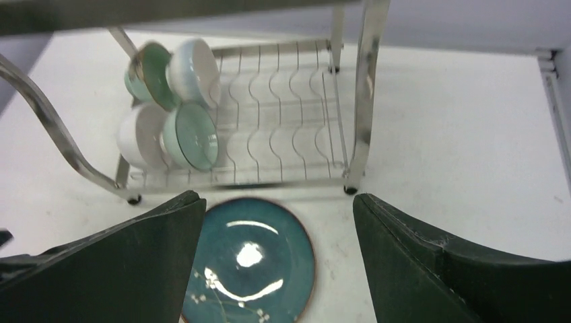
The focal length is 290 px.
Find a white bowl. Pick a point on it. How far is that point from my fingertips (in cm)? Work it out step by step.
Where the fingertips would meet: at (277, 197), depth ≈ 14.9 cm
White bowl: at (193, 73), depth ≈ 45.4 cm
Ahead = object depth − fingertip depth = 45.4 − 14.9 = 30.5 cm
Right of the fingertips ≈ -13.7 cm
Down from the fingertips ≈ -15.4 cm
Distance = √(ahead² + right² + down²) = √(30.5² + (-13.7)² + (-15.4)²) = 36.8 cm
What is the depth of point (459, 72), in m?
0.58
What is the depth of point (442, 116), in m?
0.54
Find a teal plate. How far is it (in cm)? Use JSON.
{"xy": [252, 276], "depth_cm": 44.4}
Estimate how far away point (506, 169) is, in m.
0.49
